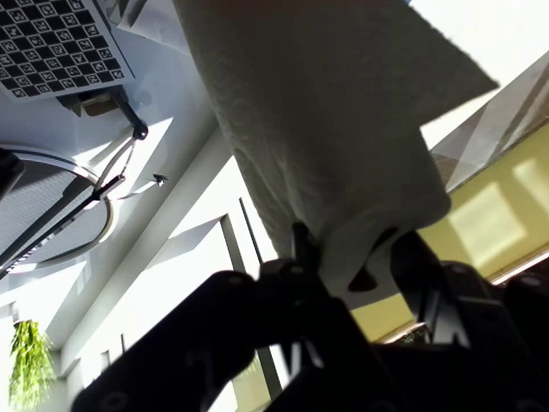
### The paper towel located at (x=330, y=126) or pixel (x=488, y=107): which one is nearer the camera?
A. pixel (x=488, y=107) B. the paper towel located at (x=330, y=126)
B.

### What's the distance to pixel (x=146, y=49) from the camera position?
A. 72 cm B. 154 cm
A.

### I want to know how far pixel (x=117, y=251) is from the paper towel located at (x=330, y=126).
A. 69 cm B. 40 cm C. 24 cm D. 118 cm
D.

### Estimate the distance from the camera to pixel (x=484, y=187).
A. 173 cm B. 254 cm C. 372 cm
C.

### For this image, determine the depth of pixel (x=50, y=203).
A. 319 cm B. 173 cm C. 591 cm D. 93 cm
D.

